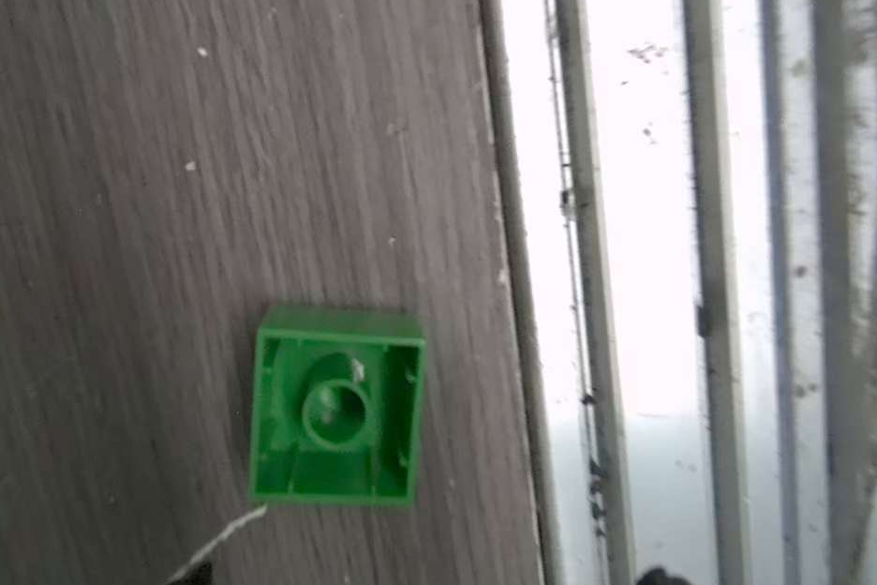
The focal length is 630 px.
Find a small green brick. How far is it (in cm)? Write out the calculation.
Pixel: (337, 363)
Edges: (254, 403), (421, 412)
Apparent span = √((421 - 254)² + (412 - 403)²) = 167 px
True span ≈ 3.2 cm
Distance = focal length × true span / apparent span = 630 × 3.2 / 167 = 12.1 cm
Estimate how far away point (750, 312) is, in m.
0.15
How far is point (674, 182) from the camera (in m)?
0.14
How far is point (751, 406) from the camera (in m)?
0.15
